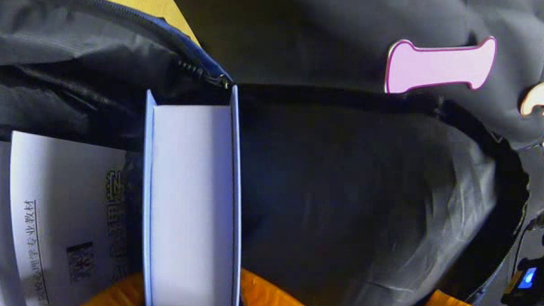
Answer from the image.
more distant of point (193, 174) / point (400, 57) - point (400, 57)
point (220, 148) camera distance - 114 millimeters
closest to lens, point (228, 231) or point (400, 90) - point (228, 231)
farther item, point (177, 287) vs point (427, 63) - point (427, 63)
